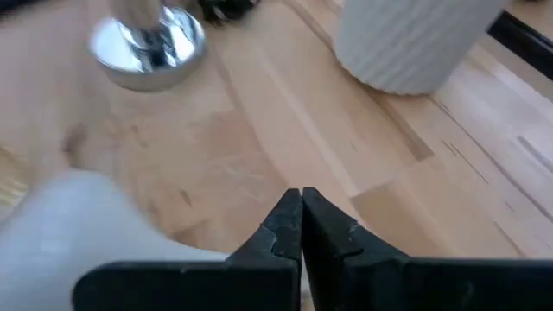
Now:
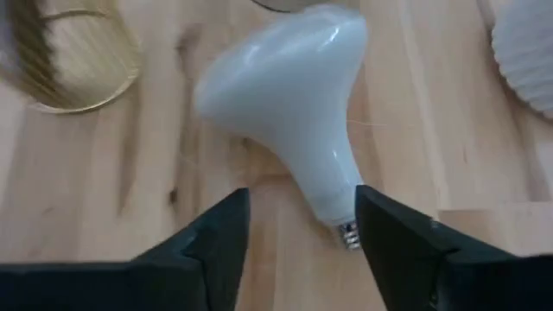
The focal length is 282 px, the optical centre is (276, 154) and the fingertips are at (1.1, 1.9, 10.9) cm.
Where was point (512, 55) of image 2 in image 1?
[353, 58]
